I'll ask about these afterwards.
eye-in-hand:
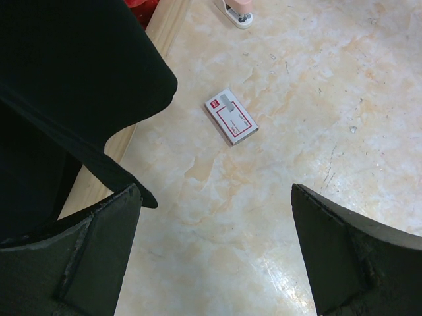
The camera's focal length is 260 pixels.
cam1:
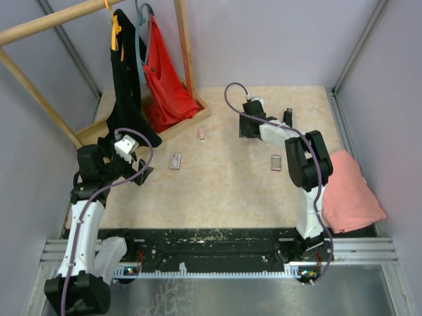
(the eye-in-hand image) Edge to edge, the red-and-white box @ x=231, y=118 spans 40 mm.
